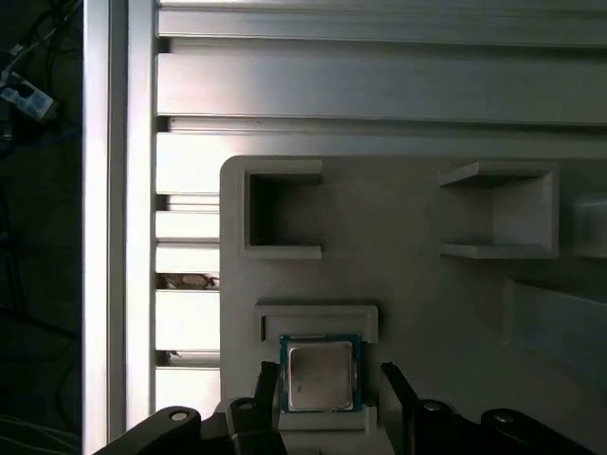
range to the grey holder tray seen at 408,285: 0.184 m
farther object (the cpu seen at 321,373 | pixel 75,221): pixel 75,221
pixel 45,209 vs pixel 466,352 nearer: pixel 466,352
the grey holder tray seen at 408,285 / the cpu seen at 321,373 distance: 0.059 m
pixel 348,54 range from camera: 0.190 m
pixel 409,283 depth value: 0.184 m
